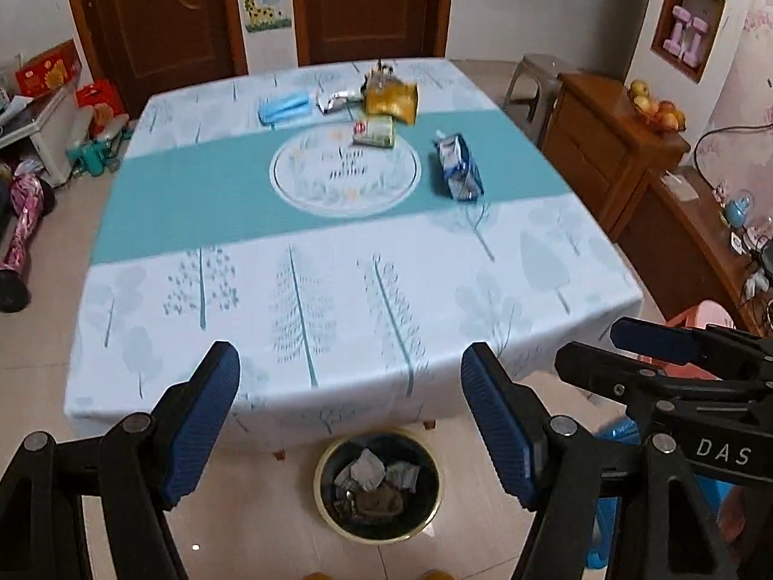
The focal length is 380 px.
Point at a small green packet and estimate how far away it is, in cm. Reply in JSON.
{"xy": [375, 132], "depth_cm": 51.7}
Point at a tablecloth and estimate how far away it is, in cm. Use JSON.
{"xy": [348, 291], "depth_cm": 36.9}
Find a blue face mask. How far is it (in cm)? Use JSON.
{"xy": [284, 108], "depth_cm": 56.5}
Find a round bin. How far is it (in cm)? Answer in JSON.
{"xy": [378, 485], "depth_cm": 70.3}
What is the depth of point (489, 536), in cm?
66.7
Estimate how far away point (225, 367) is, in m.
0.103
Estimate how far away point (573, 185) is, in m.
1.318
